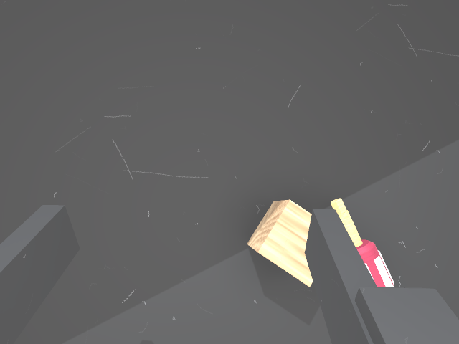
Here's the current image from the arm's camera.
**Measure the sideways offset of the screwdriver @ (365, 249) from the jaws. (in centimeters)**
Right 11.1 cm

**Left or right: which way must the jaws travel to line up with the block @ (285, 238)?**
Right

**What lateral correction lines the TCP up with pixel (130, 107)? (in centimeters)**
Left 6.3 cm

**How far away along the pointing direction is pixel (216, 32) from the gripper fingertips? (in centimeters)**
16.7 cm

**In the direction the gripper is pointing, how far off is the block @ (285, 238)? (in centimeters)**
4.4 cm

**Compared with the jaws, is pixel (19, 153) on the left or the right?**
Left

